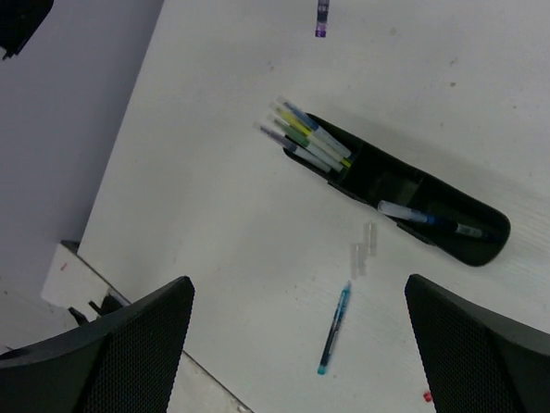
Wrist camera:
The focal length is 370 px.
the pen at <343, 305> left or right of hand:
right
